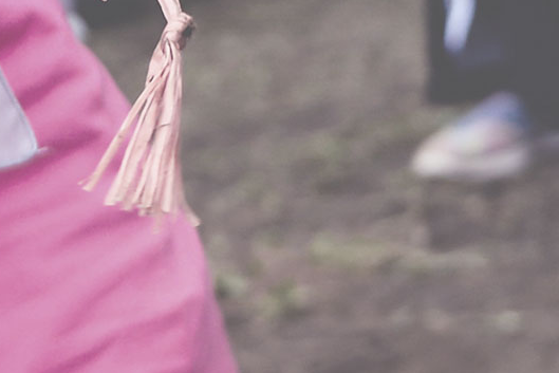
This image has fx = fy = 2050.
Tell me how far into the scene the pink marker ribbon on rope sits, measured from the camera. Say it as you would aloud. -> three feet
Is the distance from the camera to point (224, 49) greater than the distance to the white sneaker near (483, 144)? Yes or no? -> yes
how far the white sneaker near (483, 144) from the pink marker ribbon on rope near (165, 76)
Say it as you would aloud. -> five feet
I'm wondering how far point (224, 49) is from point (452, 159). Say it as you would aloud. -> three feet
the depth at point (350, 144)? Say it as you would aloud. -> nine feet
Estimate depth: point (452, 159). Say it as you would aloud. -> eight feet
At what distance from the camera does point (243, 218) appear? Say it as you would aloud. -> eight feet
